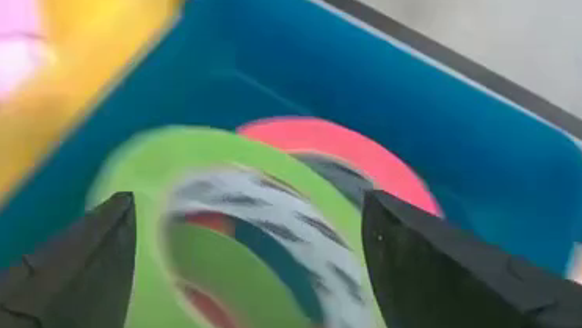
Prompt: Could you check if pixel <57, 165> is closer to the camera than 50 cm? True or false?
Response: True

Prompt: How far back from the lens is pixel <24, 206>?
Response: 18.1 cm

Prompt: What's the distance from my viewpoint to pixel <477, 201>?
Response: 25.9 cm

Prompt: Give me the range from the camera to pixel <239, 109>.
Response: 27.1 cm

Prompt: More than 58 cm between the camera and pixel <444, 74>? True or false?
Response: False

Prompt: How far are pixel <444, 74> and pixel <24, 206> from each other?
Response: 18.3 cm

